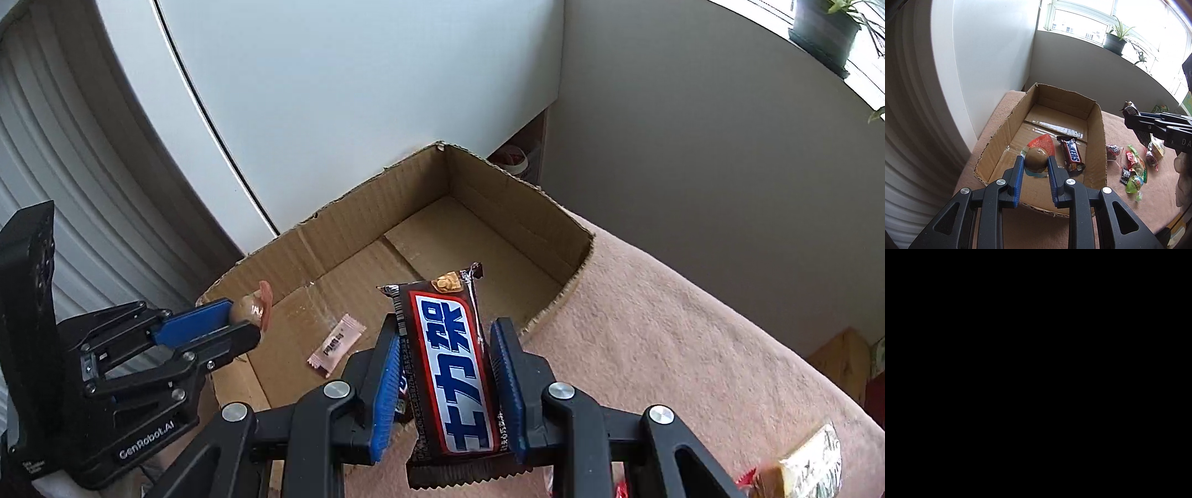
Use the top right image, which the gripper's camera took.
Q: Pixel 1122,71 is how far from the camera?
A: The camera is 0.589 meters from pixel 1122,71.
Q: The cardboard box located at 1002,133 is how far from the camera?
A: The camera is 0.181 meters from the cardboard box located at 1002,133.
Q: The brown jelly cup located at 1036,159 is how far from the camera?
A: The camera is 0.112 meters from the brown jelly cup located at 1036,159.
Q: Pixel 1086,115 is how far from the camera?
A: The camera is 0.296 meters from pixel 1086,115.
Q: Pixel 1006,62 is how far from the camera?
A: The camera is 0.301 meters from pixel 1006,62.
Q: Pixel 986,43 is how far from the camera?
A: The camera is 0.168 meters from pixel 986,43.
